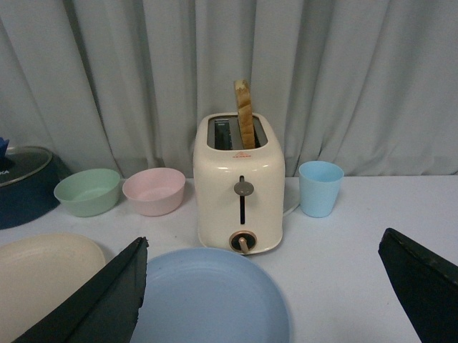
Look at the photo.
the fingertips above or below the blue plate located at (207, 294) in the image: above
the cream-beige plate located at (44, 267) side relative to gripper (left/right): left
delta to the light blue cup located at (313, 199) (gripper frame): 5.4 inches right / 8.4 inches down / 12.9 inches forward
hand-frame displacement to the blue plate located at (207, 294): 1.5 inches left / 10.0 inches down / 6.7 inches forward
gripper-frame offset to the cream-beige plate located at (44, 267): 11.2 inches left / 10.2 inches down / 8.5 inches forward
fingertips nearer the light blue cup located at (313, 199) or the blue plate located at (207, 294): blue plate
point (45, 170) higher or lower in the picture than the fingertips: higher
